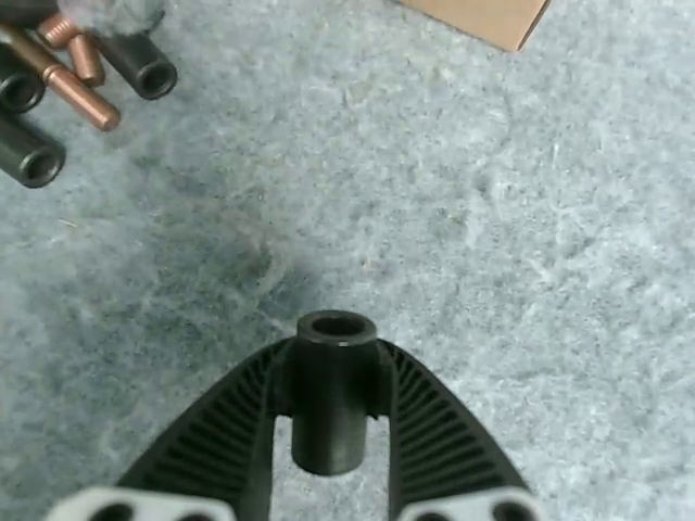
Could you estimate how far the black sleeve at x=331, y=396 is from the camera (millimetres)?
106
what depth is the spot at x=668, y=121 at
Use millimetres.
218
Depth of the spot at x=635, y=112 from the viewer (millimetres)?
217
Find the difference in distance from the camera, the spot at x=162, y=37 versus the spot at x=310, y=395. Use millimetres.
94
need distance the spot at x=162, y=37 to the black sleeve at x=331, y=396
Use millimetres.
171
